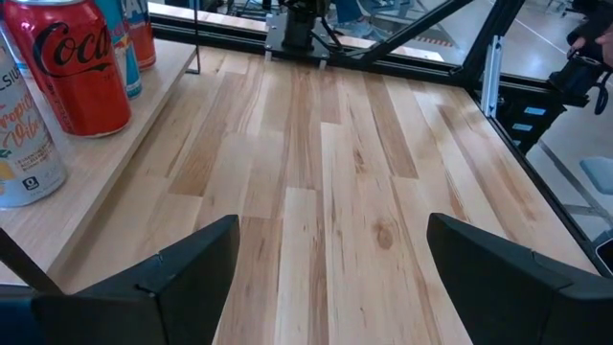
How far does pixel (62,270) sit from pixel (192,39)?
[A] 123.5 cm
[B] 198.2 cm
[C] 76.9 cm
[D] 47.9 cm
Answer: D
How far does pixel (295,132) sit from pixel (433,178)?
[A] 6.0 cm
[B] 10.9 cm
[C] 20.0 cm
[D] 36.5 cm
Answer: C
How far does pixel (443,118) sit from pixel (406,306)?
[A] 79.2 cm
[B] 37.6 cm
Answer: B
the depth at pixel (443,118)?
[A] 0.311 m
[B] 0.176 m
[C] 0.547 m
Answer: C
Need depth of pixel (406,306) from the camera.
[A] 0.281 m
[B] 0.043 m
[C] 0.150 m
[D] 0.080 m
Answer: A
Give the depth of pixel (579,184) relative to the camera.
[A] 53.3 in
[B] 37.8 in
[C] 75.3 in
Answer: C
